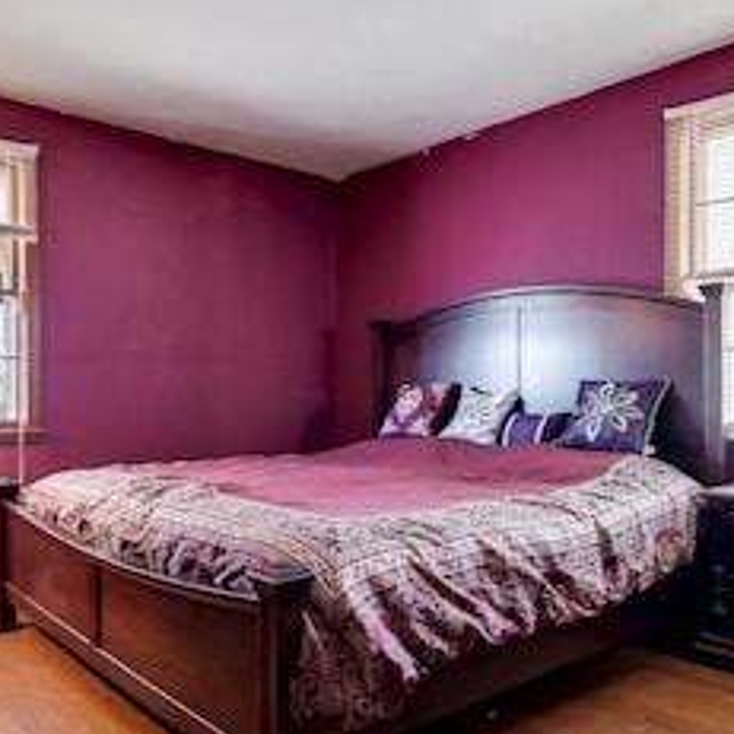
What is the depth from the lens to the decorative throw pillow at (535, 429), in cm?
355.6
